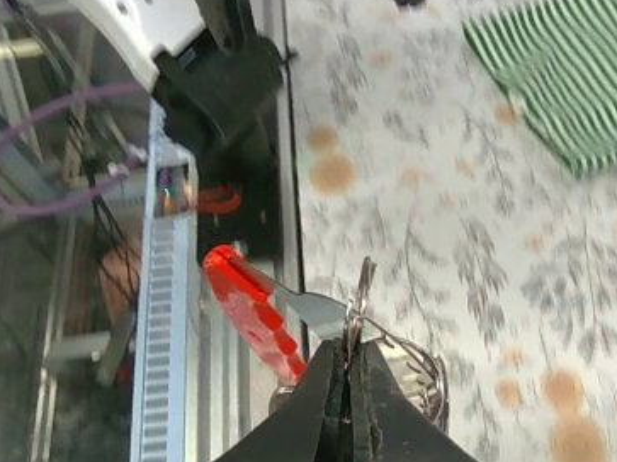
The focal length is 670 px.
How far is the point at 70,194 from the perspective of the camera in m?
0.61

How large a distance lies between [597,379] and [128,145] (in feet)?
1.47

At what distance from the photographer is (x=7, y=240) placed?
59.4cm

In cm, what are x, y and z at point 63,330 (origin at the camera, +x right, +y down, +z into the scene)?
(-19.5, 8.0, 54.2)

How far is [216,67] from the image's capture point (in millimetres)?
462

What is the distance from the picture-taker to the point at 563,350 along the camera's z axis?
0.47m

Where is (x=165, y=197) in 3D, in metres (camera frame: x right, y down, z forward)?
(-0.123, -0.028, 0.589)

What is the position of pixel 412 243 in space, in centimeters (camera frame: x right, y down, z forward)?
(8.4, 1.0, 53.2)

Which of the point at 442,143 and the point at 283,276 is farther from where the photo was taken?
the point at 442,143

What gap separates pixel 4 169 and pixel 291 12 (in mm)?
312

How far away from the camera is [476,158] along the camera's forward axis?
0.56 m

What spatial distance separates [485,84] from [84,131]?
1.228 feet

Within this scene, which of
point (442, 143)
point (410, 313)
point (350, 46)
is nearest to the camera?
point (410, 313)

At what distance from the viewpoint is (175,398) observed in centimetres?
49.6

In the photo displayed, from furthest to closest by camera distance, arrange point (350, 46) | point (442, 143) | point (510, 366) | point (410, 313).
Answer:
point (350, 46) → point (442, 143) → point (410, 313) → point (510, 366)

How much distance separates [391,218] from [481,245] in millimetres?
76

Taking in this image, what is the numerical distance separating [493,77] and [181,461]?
1.370 ft

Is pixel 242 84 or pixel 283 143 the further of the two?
pixel 283 143

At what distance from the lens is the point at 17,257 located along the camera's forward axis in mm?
584

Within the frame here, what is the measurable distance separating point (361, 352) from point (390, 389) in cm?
2.4

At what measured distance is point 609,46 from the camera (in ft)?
1.94

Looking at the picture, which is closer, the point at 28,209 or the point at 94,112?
the point at 28,209

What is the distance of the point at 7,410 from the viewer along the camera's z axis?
513mm
